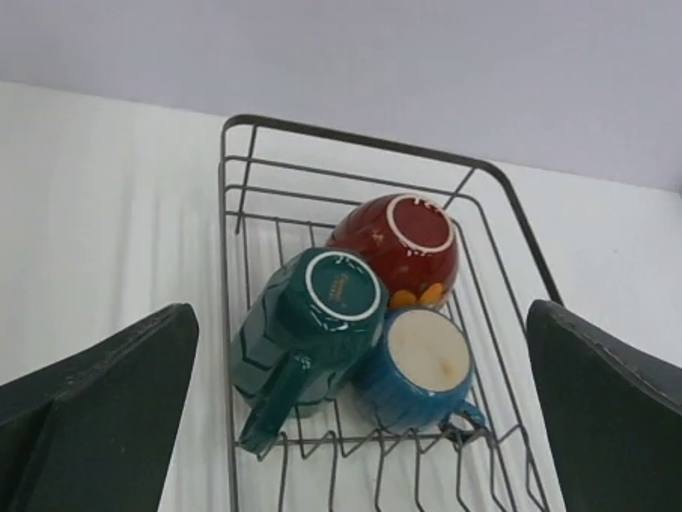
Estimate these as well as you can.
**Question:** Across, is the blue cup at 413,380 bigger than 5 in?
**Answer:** Nope.

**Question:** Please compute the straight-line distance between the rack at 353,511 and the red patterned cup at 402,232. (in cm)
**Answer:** Straight-line distance, the rack at 353,511 to the red patterned cup at 402,232: 19.9 cm.

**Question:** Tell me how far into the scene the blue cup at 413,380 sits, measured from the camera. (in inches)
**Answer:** The blue cup at 413,380 lies at roughly 15.2 in from the camera.

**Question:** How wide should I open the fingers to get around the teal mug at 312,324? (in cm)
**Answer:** The span of the teal mug at 312,324 from edge to edge is 7.4 cm.

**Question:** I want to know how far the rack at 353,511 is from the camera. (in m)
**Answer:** The depth of the rack at 353,511 is 0.404 m.

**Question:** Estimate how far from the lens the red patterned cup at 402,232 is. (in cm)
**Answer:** The distance from the camera to the red patterned cup at 402,232 is 43.6 cm.

